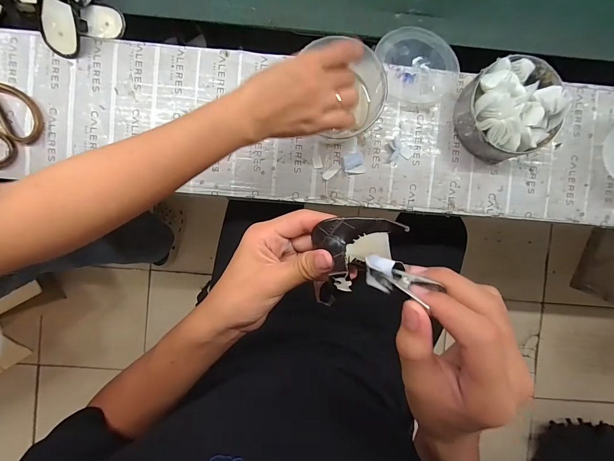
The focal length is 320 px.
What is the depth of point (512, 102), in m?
0.37
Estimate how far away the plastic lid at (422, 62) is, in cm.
44.2
